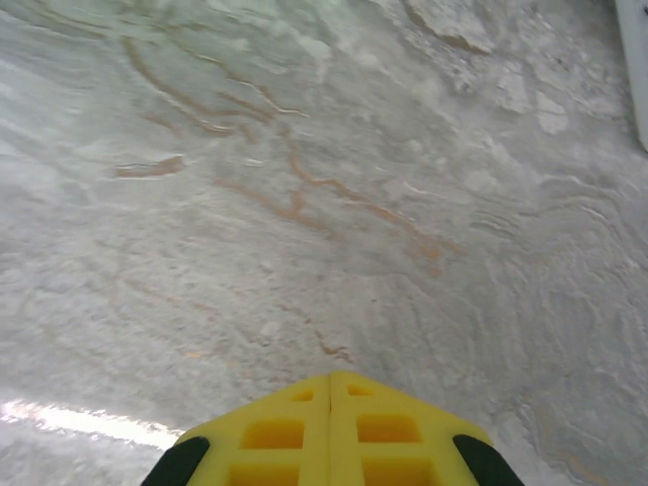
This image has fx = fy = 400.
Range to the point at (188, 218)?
13.8 cm
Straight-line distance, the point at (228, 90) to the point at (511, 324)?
13.2 cm
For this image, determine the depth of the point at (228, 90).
14.2 cm
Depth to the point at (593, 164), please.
14.7 cm
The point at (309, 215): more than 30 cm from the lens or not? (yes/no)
no
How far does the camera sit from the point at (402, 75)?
14.6 cm
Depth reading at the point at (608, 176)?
14.7 cm
